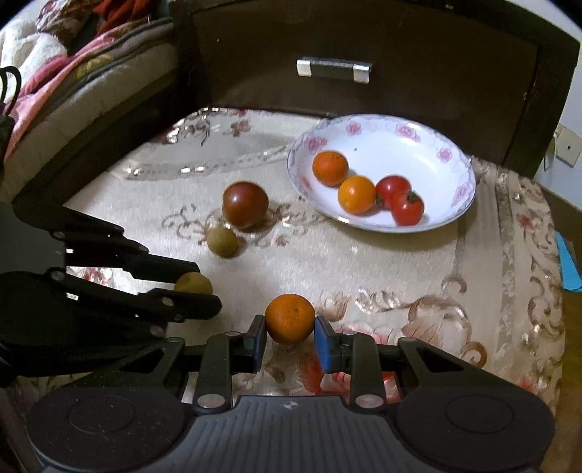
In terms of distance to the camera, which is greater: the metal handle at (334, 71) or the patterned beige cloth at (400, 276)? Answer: the metal handle
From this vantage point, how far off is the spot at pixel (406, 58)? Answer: 21.6 cm
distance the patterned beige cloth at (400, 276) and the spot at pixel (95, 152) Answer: 42.4 cm
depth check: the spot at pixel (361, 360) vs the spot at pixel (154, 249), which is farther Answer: the spot at pixel (154, 249)
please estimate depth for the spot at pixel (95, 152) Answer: 29.7 cm
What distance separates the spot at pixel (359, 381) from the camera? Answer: 6.5 cm
